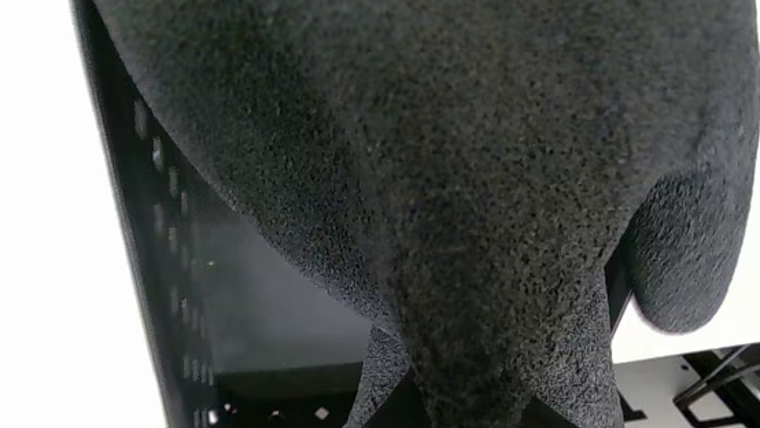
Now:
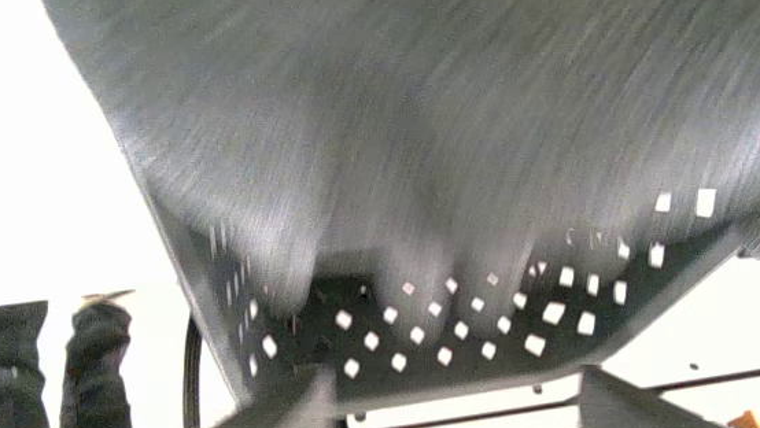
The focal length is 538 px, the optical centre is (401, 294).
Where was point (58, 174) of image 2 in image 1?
[92, 321]
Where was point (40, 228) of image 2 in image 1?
[66, 370]
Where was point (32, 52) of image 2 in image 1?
[97, 229]
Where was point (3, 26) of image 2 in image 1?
[84, 212]
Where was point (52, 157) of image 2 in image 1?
[91, 306]
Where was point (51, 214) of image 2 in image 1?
[78, 357]
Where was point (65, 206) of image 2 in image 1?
[90, 349]
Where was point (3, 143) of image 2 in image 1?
[58, 295]
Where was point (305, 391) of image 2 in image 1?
on the gripper
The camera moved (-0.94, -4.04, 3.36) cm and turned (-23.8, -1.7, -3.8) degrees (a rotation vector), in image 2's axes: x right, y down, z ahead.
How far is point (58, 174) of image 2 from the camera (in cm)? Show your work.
Match in image 1: (92, 321)
Lens distortion: small
Without the rotation = (92, 321) rotated by (23.8, 1.7, 3.8) degrees = (97, 68)
Shift in y = 68 - 174 = -106 px
Pixels from centre = 68 - 294 = -226 px
Depth = (focal length · move down - pixels from centre · move ahead) / shift = (538 · (-4.04) - (-226) · 3.36) / (-106) = (-2173.52 - (-759.36)) / (-106) = -1414.16 / (-106) = 13.3 cm
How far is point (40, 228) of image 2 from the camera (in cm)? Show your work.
Match in image 1: (66, 370)
Lens distortion: small
Without the rotation = (66, 370) rotated by (23.8, 1.7, 3.8) degrees = (79, 120)
Shift in y = 120 - 228 = -108 px
Pixels from centre = 120 - 294 = -174 px
Depth = (focal length · move down - pixels from centre · move ahead) / shift = (538 · (-4.04) - (-174) · 3.36) / (-108) = (-2173.52 - (-584.64)) / (-108) = -1588.88 / (-108) = 14.7 cm
